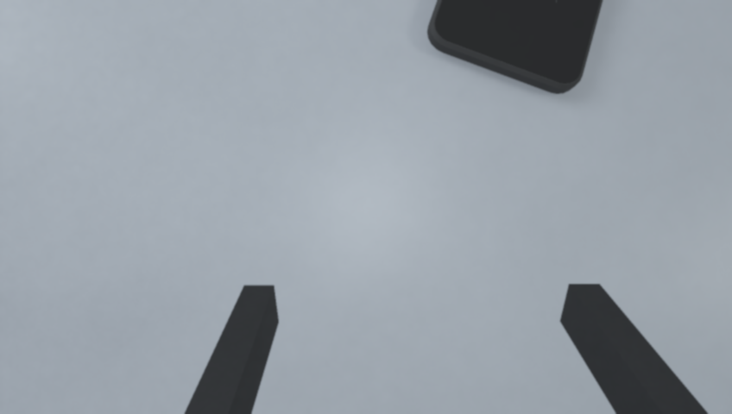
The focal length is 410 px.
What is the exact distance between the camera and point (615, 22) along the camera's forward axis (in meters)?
0.201

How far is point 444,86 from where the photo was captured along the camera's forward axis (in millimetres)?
188

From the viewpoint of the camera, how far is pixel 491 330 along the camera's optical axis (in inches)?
6.80

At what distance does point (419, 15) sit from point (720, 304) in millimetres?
187

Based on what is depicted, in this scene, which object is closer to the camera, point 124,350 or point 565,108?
point 124,350

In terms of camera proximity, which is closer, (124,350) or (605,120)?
(124,350)

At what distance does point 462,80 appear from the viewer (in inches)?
7.46

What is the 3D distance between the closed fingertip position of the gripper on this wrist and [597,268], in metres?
0.128

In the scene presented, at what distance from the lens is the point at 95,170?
169 mm

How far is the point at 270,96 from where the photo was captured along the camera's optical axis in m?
0.181

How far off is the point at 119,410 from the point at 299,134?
0.421 ft

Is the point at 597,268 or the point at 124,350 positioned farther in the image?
the point at 597,268

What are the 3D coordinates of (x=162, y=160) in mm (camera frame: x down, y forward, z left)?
(-19, 172, 85)

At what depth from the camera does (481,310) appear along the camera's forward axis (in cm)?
17.4

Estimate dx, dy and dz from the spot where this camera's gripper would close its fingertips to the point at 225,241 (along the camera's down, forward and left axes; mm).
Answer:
(-6, 79, 69)

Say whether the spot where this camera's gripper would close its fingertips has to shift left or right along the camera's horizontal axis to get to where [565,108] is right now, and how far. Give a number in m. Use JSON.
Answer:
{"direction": "right", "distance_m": 0.081}

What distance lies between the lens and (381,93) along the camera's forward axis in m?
0.185

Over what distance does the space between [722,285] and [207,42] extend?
253 millimetres

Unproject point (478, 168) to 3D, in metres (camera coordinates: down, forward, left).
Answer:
(-0.017, 0.183, -0.050)

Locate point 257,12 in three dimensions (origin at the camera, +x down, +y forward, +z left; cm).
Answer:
(-8.8, 18.6, 4.9)

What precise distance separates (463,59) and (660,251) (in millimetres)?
123

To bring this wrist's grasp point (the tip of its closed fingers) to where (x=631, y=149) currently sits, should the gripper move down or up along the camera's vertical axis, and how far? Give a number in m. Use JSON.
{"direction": "up", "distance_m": 0.047}

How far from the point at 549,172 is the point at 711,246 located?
0.081 m

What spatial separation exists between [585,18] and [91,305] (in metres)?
0.245

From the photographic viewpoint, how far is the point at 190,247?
6.60 inches
